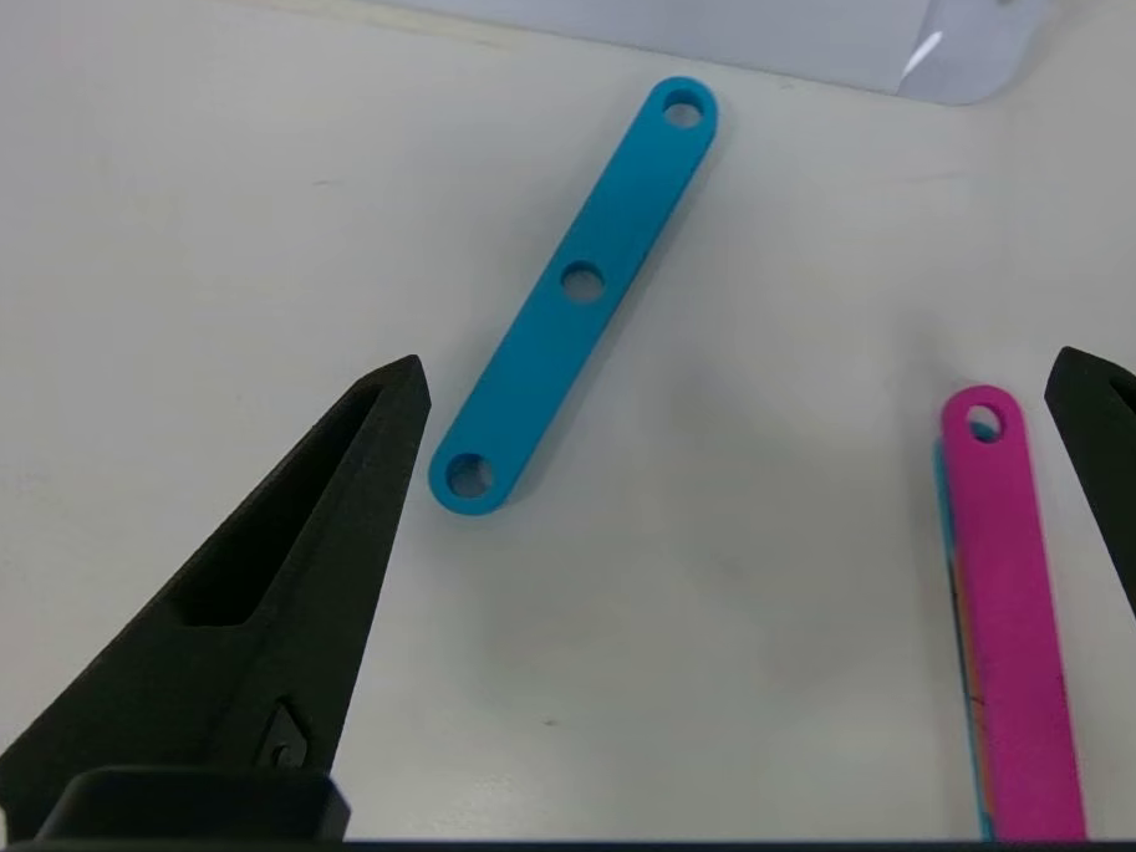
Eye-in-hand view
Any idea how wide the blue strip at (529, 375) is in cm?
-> 1.9 centimeters.
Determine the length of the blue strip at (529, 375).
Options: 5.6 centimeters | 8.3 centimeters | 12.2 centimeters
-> 12.2 centimeters
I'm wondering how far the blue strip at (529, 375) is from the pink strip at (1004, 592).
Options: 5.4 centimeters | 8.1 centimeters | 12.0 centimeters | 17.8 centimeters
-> 12.0 centimeters
